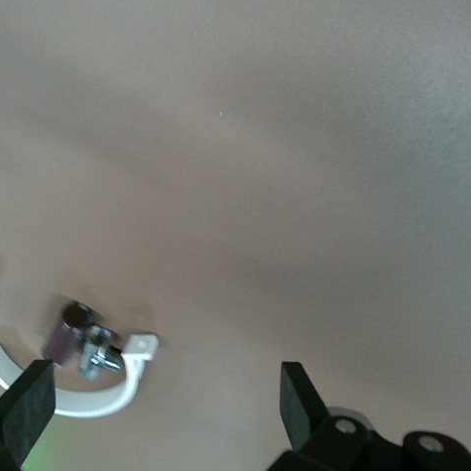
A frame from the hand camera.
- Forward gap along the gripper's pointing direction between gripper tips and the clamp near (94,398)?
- Around 9.1 in to go.
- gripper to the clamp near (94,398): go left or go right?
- From what I can see, left.
